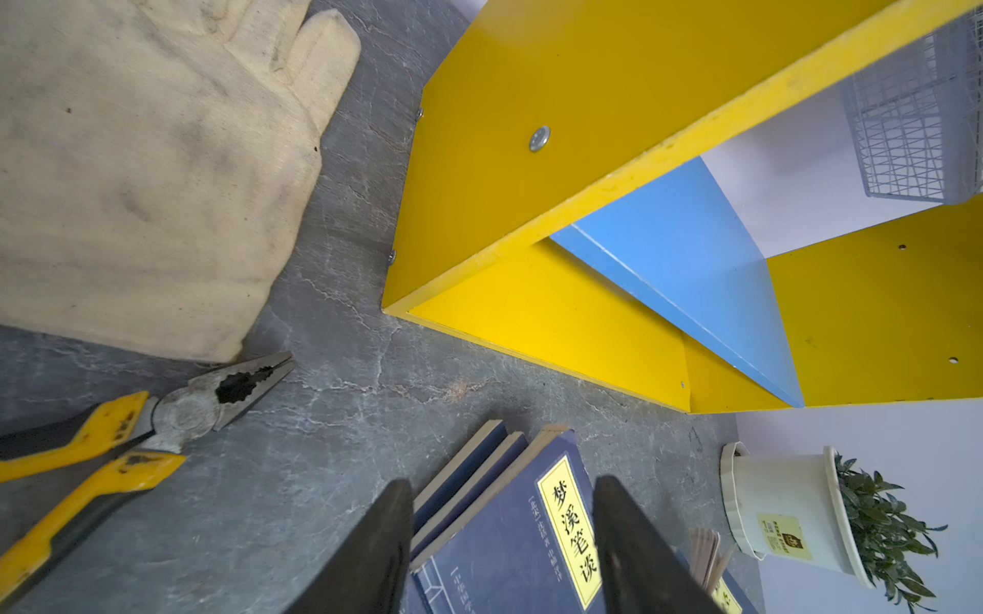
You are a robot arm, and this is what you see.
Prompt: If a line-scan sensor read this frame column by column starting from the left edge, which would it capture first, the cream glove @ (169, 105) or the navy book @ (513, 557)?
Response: The cream glove.

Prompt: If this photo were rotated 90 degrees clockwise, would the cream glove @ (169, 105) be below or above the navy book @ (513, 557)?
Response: Above.

